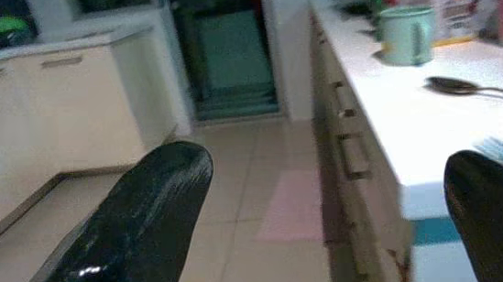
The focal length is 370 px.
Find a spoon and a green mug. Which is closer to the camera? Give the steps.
Spoon: pixel (451, 85), depth ~ 43.7 cm
Green mug: pixel (406, 27), depth ~ 54.4 cm
Compare the depths: 43.7 < 54.4
Closer: spoon
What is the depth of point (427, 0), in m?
0.62
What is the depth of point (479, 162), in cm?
9.1
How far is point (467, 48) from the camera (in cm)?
61.3
